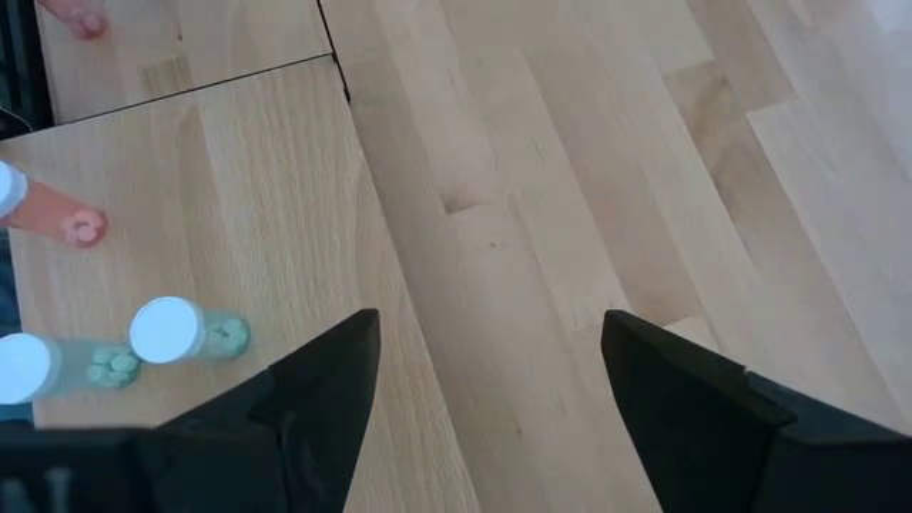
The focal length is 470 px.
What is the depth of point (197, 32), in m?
0.336
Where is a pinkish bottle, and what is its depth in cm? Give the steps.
Location: (39, 211)
Edge pixels: (34, 233), (55, 191)
Size in the image = sqrt((55 - 34)^2 + (233 - 191)^2) = 47 px
Actual size ≈ 2.2 cm
Depth = focal length * actual size / size in the image = 470 * 2.2 / 47 = 22.0 cm
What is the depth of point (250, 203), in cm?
26.1
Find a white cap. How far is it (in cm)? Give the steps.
Location: (166, 327)
Edge pixels: (130, 329), (204, 329)
Size in the image = 204 - 130 = 74 px
Actual size ≈ 2.8 cm
Depth = focal length * actual size / size in the image = 470 * 2.8 / 74 = 17.8 cm
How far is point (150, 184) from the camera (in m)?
0.260
